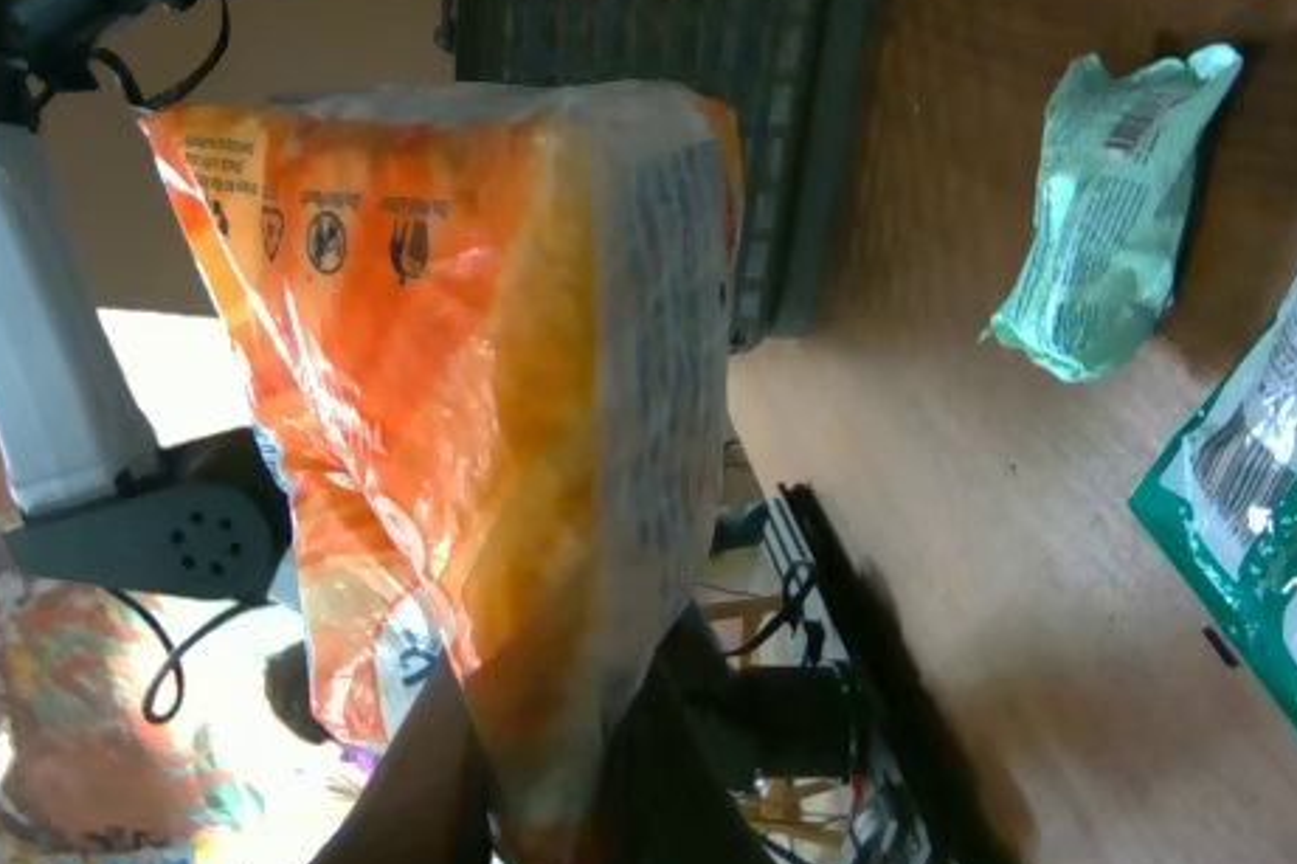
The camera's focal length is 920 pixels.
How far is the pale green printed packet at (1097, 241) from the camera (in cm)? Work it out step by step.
Actual size: about 11.5 cm
Edges: (1057, 375), (1150, 65)
Size in pixels = sqrt((1150 - 1057)^2 + (375 - 65)^2) = 324 px
Distance from the camera = focal length * actual size / size in pixels = 920 * 11.5 / 324 = 32.7 cm
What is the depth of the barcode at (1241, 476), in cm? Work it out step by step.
Actual size: about 2.8 cm
Edges: (1211, 439), (1270, 511)
Size in pixels = sqrt((1270 - 1211)^2 + (511 - 439)^2) = 93 px
Distance from the camera = focal length * actual size / size in pixels = 920 * 2.8 / 93 = 27.7 cm
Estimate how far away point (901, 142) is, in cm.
55.4
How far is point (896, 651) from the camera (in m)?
0.53
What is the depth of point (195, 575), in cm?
44.6
